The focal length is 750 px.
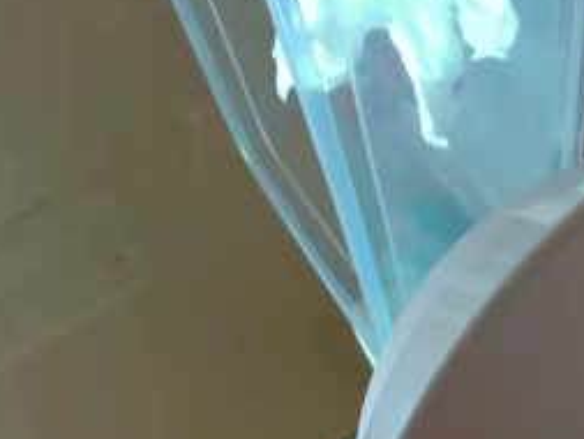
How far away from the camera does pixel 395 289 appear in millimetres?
299

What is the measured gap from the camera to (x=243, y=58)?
41.3 cm

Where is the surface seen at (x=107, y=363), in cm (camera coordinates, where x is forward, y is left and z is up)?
(84.8, 20.4, -16.2)

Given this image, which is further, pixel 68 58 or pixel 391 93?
pixel 68 58

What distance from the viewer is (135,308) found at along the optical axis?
807mm

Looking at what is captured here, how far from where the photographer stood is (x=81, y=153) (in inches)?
25.41

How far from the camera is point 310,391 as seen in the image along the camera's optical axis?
44.18 inches

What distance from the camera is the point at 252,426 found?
110.7 centimetres

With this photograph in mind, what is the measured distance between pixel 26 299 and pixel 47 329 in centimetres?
5.3

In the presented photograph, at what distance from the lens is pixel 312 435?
1232 millimetres

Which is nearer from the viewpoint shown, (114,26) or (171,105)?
(114,26)

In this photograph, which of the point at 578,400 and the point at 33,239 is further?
the point at 33,239

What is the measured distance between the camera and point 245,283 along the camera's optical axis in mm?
865

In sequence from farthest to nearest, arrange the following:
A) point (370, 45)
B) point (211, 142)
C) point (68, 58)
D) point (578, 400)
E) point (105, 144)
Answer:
point (211, 142) > point (105, 144) > point (68, 58) > point (370, 45) > point (578, 400)

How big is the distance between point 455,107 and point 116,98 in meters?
0.37

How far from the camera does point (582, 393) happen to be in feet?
0.37

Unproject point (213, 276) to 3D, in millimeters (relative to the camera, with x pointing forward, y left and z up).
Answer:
(832, 84, -63)

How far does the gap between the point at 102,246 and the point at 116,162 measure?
0.318 ft

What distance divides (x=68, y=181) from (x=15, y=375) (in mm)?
252

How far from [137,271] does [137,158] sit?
144 mm

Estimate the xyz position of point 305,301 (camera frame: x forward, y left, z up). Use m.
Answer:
(0.948, -0.020, -0.104)

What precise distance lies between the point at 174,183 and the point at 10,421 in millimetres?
343

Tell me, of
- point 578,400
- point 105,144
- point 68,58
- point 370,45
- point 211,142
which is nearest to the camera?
point 578,400
